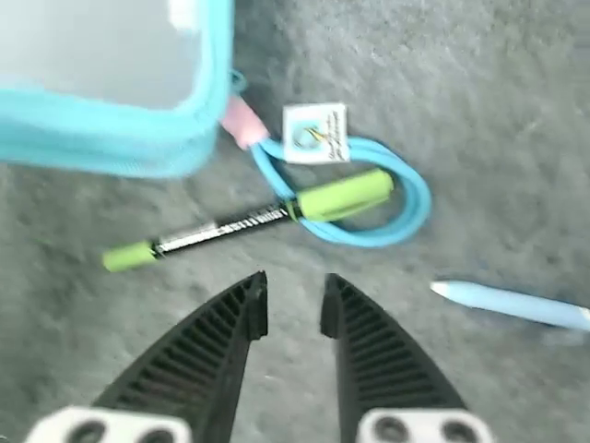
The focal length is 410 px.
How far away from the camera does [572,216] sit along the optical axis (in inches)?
7.85

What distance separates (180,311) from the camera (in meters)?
0.210

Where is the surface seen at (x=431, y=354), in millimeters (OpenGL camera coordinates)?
(63, -66, -207)

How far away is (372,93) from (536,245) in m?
0.107

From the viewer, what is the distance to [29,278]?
0.691 ft

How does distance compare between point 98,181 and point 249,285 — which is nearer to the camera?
point 249,285

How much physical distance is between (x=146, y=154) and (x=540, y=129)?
0.577 feet

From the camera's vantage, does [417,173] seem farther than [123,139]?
Yes

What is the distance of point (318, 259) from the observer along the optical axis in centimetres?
20.5

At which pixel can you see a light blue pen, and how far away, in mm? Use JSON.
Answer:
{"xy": [516, 303], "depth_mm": 198}

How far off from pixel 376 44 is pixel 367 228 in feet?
0.283

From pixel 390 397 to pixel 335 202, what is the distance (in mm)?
112

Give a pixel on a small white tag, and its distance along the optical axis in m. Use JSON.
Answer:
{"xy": [313, 132], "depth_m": 0.197}

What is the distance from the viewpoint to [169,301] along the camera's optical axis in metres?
0.209

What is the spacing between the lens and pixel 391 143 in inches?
7.84

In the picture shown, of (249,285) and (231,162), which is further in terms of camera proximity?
(231,162)

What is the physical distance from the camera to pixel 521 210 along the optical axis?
0.656 ft

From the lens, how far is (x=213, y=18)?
0.153 meters

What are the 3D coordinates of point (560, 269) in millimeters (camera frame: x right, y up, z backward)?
(124, -23, -201)
